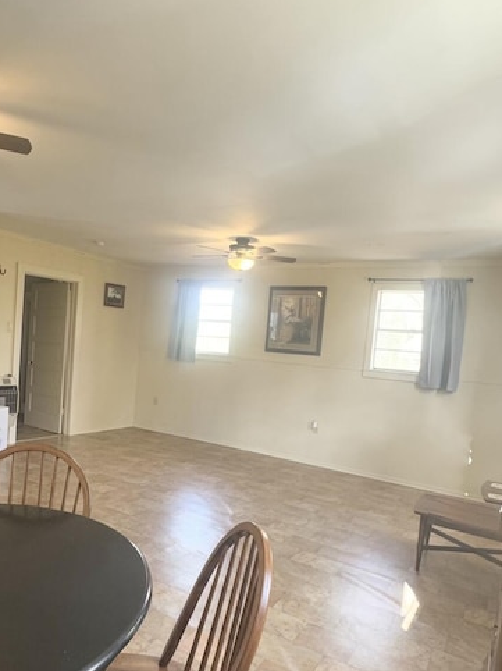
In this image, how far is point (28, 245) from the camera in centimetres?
524

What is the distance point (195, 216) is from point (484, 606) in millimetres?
3351

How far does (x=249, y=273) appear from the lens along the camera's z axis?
6.34 m

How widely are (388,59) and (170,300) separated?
528 cm

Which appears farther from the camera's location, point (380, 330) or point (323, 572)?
point (380, 330)

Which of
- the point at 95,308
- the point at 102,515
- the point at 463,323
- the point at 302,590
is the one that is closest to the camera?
the point at 302,590

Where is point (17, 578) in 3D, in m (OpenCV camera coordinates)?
(-0.61, 0.64, 1.14)

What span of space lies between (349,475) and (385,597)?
9.10 feet

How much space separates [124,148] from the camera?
8.78ft

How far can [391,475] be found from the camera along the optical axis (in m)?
5.39

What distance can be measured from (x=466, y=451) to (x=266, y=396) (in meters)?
2.28

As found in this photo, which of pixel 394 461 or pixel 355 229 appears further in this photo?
pixel 394 461

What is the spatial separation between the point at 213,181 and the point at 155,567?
243cm

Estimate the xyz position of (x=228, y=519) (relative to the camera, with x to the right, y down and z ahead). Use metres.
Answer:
(-0.19, 1.45, 3.65)

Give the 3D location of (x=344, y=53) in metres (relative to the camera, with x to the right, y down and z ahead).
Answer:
(0.31, -0.97, 1.81)

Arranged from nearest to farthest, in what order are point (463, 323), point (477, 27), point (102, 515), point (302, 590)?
point (477, 27), point (302, 590), point (102, 515), point (463, 323)

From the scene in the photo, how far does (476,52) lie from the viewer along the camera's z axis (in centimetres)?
180

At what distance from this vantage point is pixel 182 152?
2721 mm

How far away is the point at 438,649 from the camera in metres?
2.31

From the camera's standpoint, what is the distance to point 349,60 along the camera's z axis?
1850 mm

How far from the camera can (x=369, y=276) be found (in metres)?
5.71

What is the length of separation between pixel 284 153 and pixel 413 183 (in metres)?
0.86

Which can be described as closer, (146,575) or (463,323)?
(146,575)
